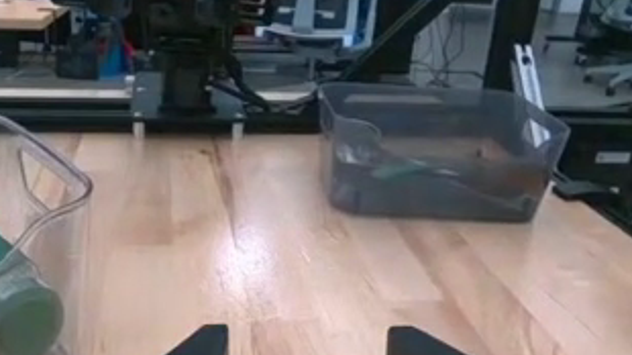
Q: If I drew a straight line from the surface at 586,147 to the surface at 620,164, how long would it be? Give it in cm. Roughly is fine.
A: 5cm
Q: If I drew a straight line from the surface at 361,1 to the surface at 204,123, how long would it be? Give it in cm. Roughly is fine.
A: 302cm
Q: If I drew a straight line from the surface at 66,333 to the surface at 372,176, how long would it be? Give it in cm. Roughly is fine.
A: 30cm
